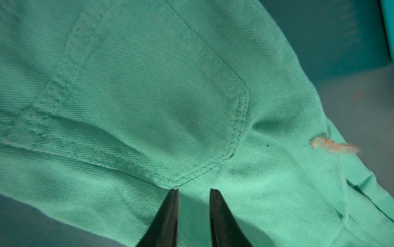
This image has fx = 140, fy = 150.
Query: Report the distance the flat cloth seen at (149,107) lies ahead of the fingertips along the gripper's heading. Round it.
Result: Something like 0.04 metres.
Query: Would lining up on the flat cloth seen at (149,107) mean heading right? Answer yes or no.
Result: No.
